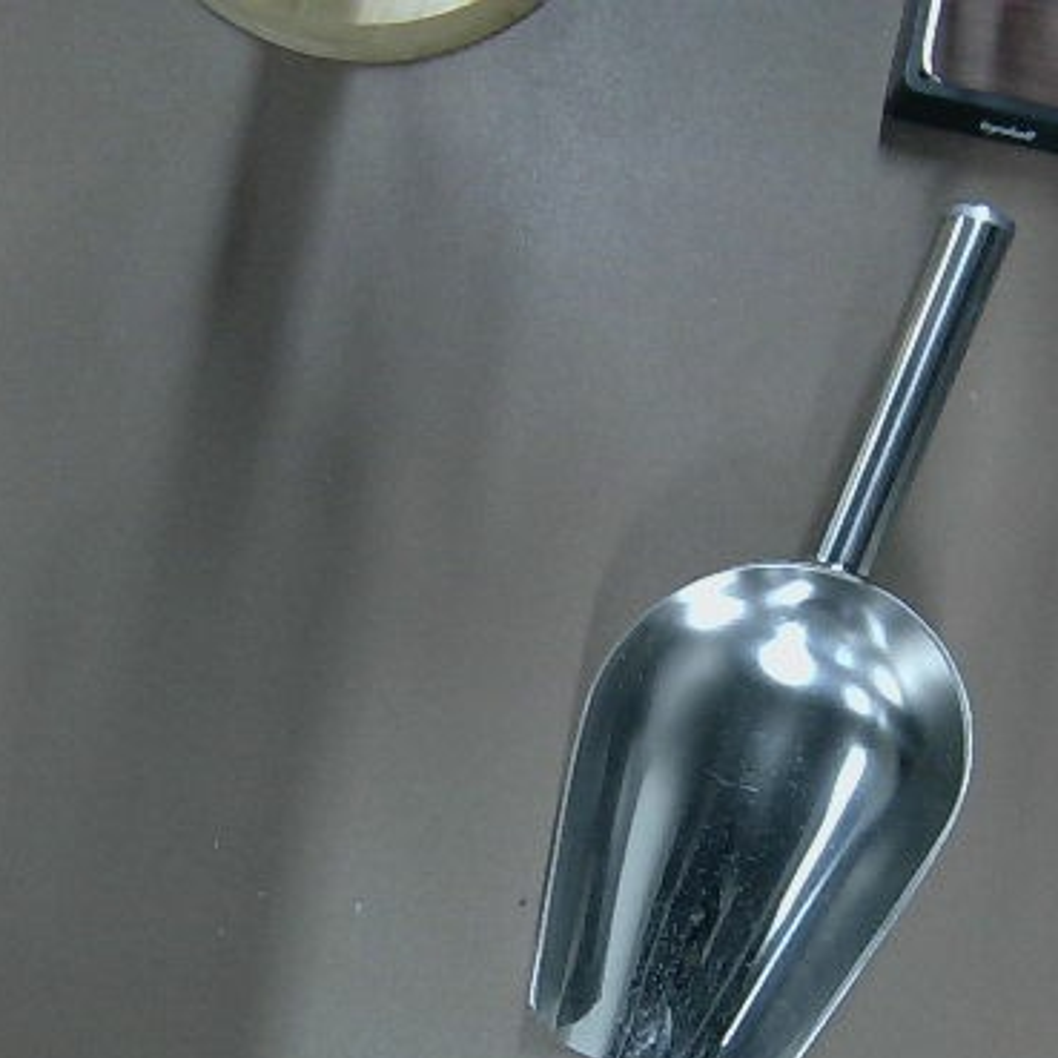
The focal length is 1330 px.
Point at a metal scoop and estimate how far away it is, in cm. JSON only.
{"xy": [769, 761], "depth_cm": 34.8}
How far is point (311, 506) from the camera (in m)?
0.372
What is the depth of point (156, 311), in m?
0.372
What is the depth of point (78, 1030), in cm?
36.7
